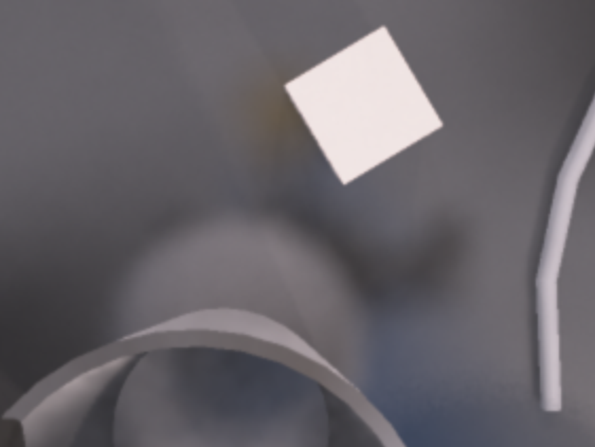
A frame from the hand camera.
From where this photo was taken, how far away is the cube located at (363, 104) in cm? Answer in JSON.
Answer: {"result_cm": 20.9}
What's the spatial distance between the surface at (34, 126) and the cube located at (363, 104) in cm? Answer in JSON.
Answer: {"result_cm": 8.6}
The surface at (32, 439) and the surface at (274, 280): which one is nearer to the camera? Answer in JSON.
Answer: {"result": "surface at (32, 439)"}
distance from camera to the surface at (250, 30) in cm? Answer in JSON.
Answer: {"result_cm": 23.2}
Estimate the distance between the camera and the surface at (382, 77). In cm, please. Answer in JSON.
Answer: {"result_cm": 20.8}
how far away is the surface at (34, 126) from the camera in this shot
In cm, please. Answer in JSON.
Answer: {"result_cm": 23.4}
